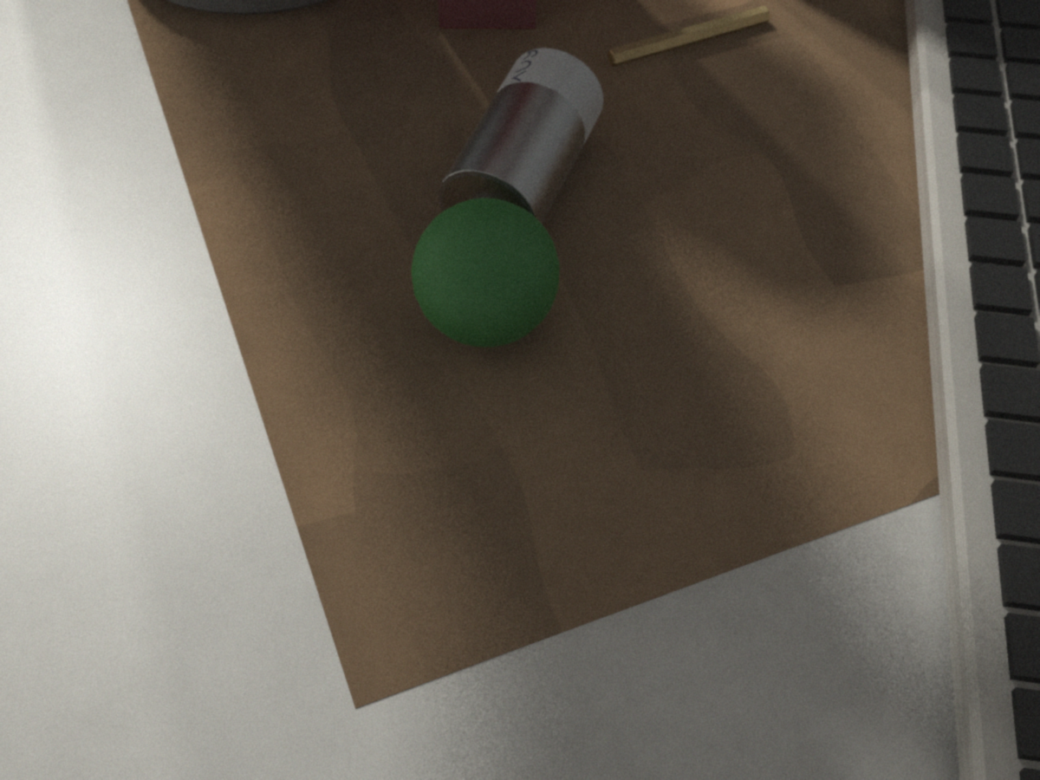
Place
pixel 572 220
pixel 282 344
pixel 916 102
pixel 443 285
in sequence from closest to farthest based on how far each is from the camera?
1. pixel 443 285
2. pixel 282 344
3. pixel 572 220
4. pixel 916 102

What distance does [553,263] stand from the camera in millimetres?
333

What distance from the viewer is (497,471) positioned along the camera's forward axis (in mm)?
328

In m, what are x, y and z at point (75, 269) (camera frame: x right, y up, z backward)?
(-0.139, 0.038, -0.370)

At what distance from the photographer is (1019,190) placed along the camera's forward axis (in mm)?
373

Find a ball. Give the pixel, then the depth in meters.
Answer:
(485, 272), 0.320 meters

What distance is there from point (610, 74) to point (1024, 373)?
18.1 centimetres

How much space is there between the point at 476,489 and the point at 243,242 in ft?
0.388

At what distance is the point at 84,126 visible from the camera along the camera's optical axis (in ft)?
1.335

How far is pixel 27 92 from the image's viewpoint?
0.417 meters

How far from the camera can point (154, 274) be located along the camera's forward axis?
36.9 cm

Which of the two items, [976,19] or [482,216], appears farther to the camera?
[976,19]

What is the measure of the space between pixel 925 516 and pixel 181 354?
0.714 ft

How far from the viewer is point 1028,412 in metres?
0.321

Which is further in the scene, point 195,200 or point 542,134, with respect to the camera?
point 195,200

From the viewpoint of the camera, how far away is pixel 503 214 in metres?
0.327

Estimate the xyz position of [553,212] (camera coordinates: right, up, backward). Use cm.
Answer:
(1.1, 5.8, -38.5)

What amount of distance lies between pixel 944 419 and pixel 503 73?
0.653 feet
